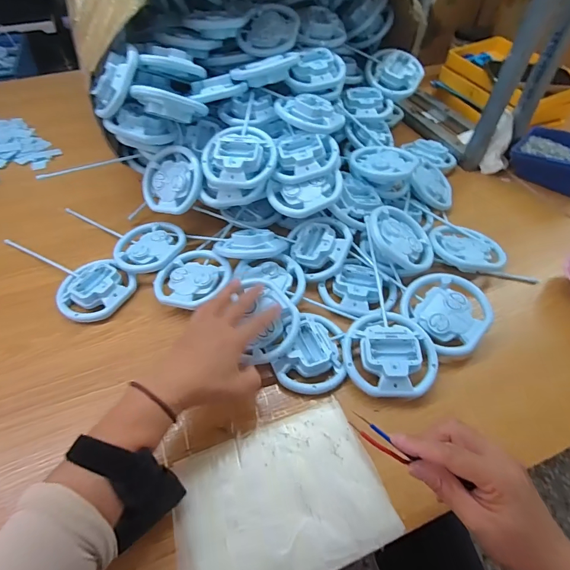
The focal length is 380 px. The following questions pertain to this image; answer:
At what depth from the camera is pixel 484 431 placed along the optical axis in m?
0.443

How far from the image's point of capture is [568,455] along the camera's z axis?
3.747 feet

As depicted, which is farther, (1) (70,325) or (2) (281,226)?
(2) (281,226)

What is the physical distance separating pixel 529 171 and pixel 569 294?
25.7 centimetres

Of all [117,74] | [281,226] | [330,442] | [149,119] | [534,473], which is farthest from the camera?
[534,473]

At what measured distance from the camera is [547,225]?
2.170ft

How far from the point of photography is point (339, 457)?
0.413m

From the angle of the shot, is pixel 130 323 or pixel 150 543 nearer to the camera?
pixel 150 543

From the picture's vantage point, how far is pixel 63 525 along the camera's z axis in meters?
0.268

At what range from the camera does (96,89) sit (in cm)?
49.1

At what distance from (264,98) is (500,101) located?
0.393 meters

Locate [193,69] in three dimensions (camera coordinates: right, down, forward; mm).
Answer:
(-133, -312, 519)

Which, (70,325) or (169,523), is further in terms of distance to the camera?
(70,325)

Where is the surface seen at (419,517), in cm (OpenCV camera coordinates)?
(12.3, 21.4, 37.9)

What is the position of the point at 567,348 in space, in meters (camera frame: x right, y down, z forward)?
(0.354, 0.077, 0.508)

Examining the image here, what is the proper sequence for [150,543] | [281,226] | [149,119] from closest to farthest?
1. [150,543]
2. [149,119]
3. [281,226]

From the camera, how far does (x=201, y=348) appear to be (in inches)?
14.52

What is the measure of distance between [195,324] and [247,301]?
66mm

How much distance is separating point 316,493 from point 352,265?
284 millimetres

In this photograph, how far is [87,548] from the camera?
0.281 metres

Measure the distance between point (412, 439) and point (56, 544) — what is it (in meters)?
0.267

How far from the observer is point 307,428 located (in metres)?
0.428

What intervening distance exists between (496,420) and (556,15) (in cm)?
55.9
